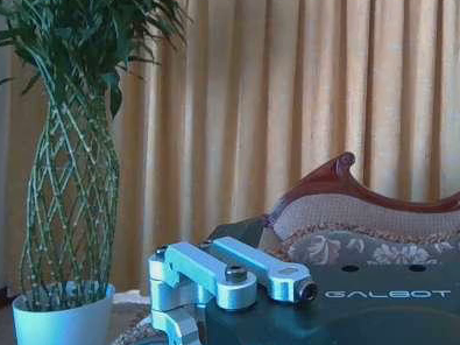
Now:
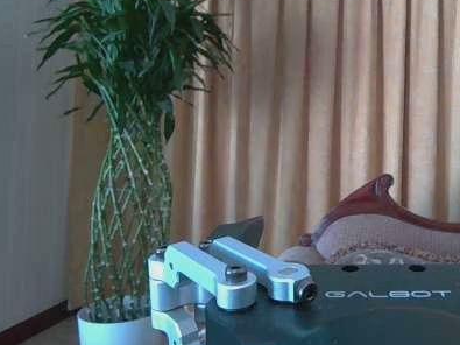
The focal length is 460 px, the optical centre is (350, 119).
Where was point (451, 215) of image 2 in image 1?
[413, 194]
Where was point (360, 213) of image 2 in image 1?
[320, 193]
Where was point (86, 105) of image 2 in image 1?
[21, 76]
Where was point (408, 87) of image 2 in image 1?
[372, 64]
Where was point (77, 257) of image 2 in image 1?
[18, 240]
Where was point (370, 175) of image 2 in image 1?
[332, 153]
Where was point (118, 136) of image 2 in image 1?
[56, 111]
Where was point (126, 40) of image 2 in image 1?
[63, 4]
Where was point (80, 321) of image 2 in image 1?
[16, 310]
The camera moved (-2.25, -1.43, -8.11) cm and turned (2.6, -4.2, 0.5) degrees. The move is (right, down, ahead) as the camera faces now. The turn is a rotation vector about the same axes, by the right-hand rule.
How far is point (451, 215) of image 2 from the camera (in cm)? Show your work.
In image 1: (413, 194)
Lens distortion: small
Corrected for the turn = (413, 194) rotated by (-2.6, 4.2, -0.5) degrees = (449, 216)
Parallax in x = 449 - 451 = -2 px, too small to triangulate
Depth by eye ≈ 234.3 cm
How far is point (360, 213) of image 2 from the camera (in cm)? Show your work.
In image 1: (320, 193)
Lens distortion: small
Corrected for the turn = (320, 193) rotated by (-2.6, 4.2, -0.5) degrees = (354, 215)
Parallax in x = 354 - 360 = -6 px, too small to triangulate
Depth by eye ≈ 185.2 cm
